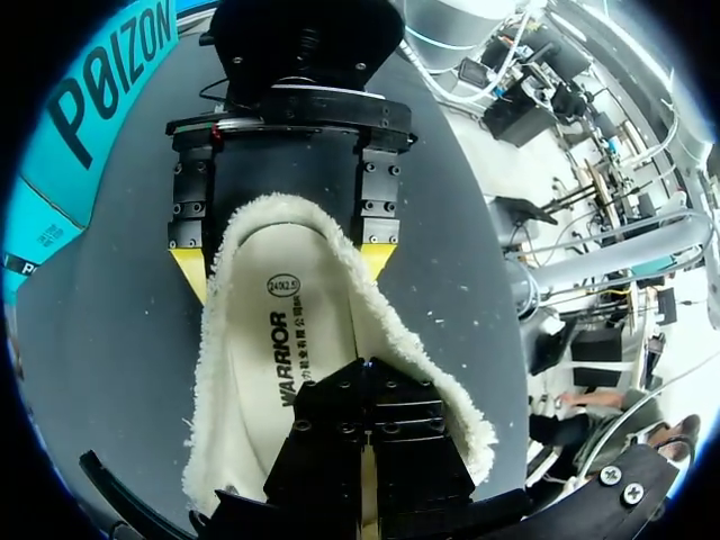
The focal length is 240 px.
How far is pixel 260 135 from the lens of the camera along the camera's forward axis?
15.6 centimetres

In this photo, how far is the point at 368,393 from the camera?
0.256 feet

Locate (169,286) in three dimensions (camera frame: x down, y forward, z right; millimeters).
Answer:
(6, 114, -127)

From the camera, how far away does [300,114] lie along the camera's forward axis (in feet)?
0.280

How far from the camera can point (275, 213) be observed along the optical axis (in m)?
0.107

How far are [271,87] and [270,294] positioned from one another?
101mm

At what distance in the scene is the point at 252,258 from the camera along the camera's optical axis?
10.8 centimetres

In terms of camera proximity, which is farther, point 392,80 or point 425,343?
point 392,80

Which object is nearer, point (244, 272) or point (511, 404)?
point (244, 272)

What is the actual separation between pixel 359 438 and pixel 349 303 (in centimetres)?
7.1

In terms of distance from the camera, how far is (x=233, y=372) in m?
0.093

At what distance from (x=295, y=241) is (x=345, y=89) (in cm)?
8.4

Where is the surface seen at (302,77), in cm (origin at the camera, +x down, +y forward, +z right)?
(-9.7, 8.2, -3.1)

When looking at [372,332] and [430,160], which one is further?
[430,160]

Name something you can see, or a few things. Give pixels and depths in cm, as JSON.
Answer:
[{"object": "white insole", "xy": [271, 350], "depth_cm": 10.8}]

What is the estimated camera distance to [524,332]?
2.722 ft

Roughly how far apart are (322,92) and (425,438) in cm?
14.2

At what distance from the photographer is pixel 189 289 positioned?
4.70 inches
